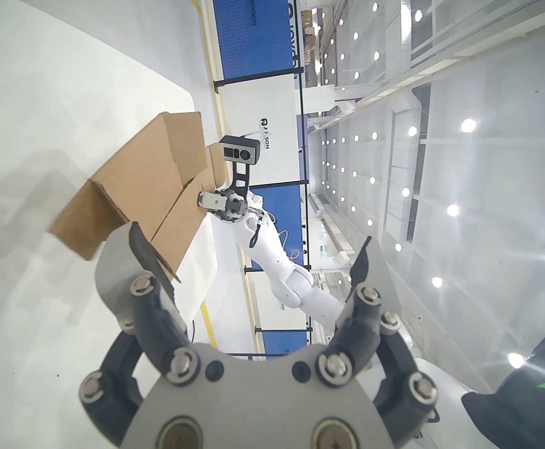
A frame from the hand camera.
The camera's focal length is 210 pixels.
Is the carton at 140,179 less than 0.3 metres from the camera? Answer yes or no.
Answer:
Yes.
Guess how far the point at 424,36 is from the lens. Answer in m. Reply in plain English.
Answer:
The point at 424,36 lies at roughly 2.83 metres from the camera.
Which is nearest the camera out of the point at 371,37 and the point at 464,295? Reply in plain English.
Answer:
Checking the point at 371,37 against the point at 464,295, the one with less depth is the point at 464,295.
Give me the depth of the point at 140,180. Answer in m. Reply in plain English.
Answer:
The scene depth at the point at 140,180 is 0.16 metres.
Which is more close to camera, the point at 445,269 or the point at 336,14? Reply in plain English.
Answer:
Of the point at 445,269 and the point at 336,14, nearest the camera position is the point at 445,269.
